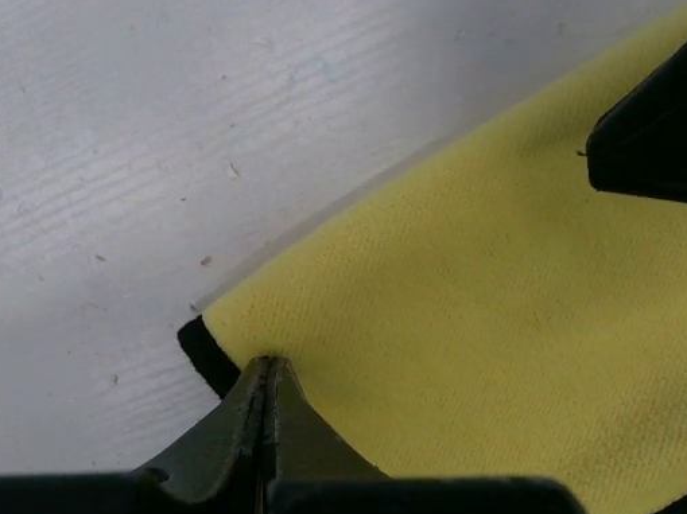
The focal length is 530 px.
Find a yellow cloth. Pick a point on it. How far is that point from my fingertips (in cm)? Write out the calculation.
Where the fingertips would meet: at (272, 367), depth ≈ 14.8 cm
Yellow cloth: at (497, 316), depth ≈ 16.3 cm
Ahead = object depth - fingertip depth = 16.3 - 14.8 = 1.5 cm
Right of the fingertips ≈ 7.0 cm
Down from the fingertips ≈ -1.3 cm
Distance = √(ahead² + right² + down²) = √(1.5² + 7.0² + (-1.3)²) = 7.3 cm
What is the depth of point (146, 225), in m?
0.162
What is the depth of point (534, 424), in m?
0.169
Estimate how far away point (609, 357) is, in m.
0.165
